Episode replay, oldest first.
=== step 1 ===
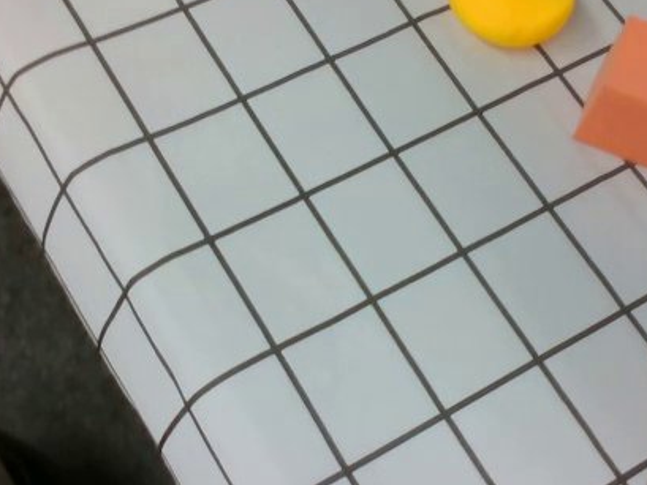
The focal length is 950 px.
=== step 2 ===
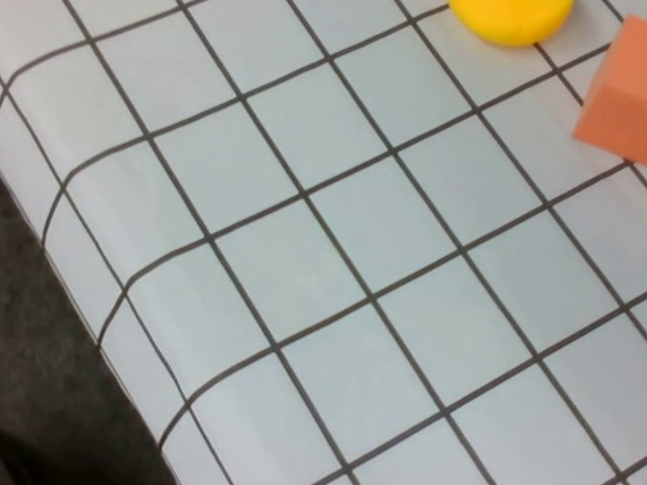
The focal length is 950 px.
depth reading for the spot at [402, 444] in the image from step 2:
0.33m.
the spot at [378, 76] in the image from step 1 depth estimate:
0.39m.
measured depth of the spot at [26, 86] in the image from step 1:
0.38m.
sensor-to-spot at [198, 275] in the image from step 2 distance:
0.35m.
